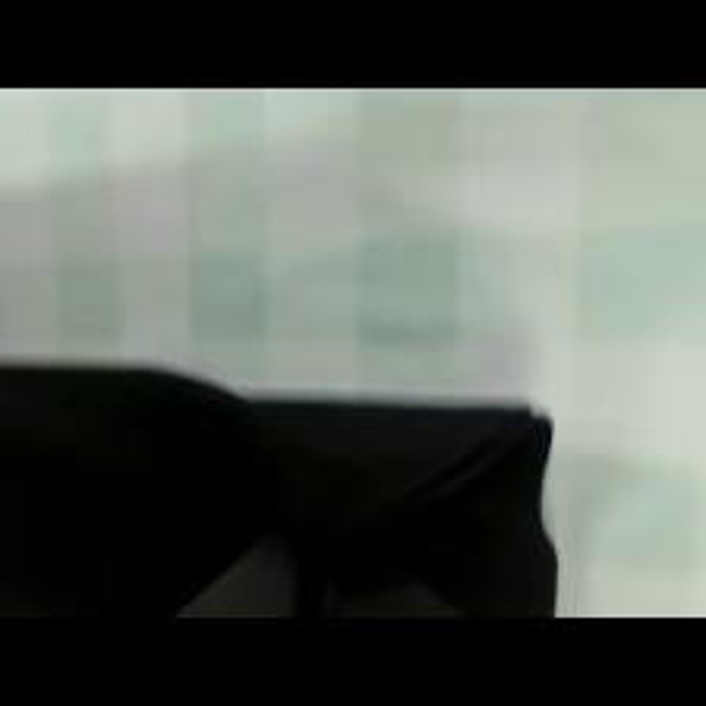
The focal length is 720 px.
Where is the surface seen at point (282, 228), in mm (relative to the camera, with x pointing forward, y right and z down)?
(296, -10, -67)

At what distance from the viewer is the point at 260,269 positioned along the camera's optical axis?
0.303 metres

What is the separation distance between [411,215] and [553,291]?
0.060 meters

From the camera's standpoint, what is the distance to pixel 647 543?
0.253 m

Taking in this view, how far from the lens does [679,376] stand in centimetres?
24.2

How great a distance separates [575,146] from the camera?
24.5cm

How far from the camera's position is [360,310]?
0.939 feet

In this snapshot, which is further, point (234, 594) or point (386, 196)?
point (386, 196)

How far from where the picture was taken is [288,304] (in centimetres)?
29.9

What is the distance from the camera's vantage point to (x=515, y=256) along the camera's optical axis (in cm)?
25.9

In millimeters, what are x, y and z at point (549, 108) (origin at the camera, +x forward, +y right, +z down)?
(248, 83, -97)

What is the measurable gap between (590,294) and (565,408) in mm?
41

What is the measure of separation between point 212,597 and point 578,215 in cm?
18.6

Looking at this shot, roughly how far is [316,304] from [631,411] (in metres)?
0.124

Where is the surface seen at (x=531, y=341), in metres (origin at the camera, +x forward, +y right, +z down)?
(0.261, 0.081, -0.018)

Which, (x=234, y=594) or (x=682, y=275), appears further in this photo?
(x=682, y=275)

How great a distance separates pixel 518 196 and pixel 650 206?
0.043m

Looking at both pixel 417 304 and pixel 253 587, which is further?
pixel 417 304

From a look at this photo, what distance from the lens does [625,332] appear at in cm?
24.6

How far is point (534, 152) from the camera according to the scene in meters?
0.251

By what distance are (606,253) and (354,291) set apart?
93mm
